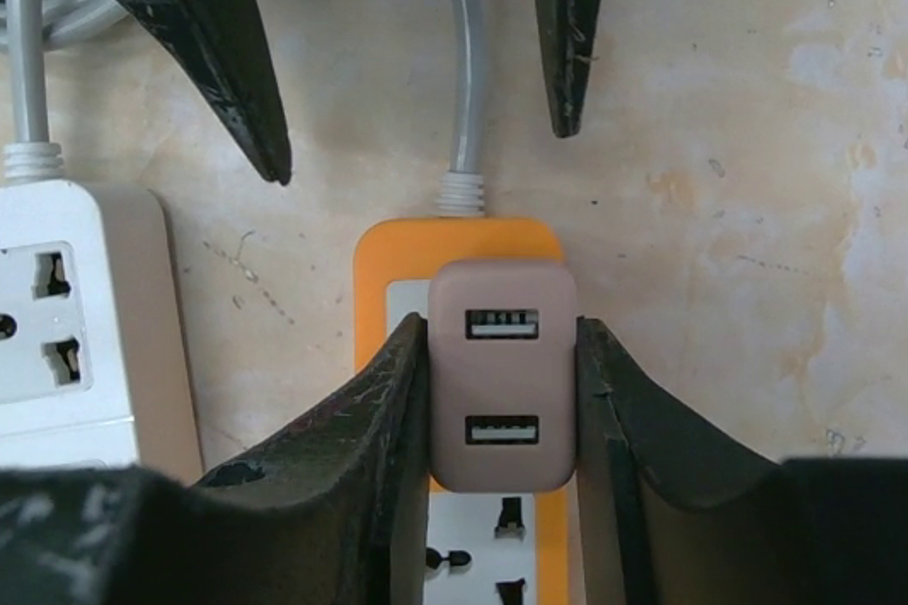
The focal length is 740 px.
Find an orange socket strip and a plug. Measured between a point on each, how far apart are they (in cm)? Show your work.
Orange socket strip: pixel (409, 246), depth ≈ 17.0 cm
Plug: pixel (499, 300), depth ≈ 12.6 cm
Difference in the image plane ≈ 2.4 cm
Depth difference = 17.0 − 12.6 = 4.4 cm
Straight-line distance = √(difference in the image plane² + depth difference²) = √(2.4² + 4.4²) = 5.0 cm
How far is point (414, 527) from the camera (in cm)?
8.9
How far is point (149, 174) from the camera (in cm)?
19.7
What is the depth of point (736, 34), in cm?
21.1
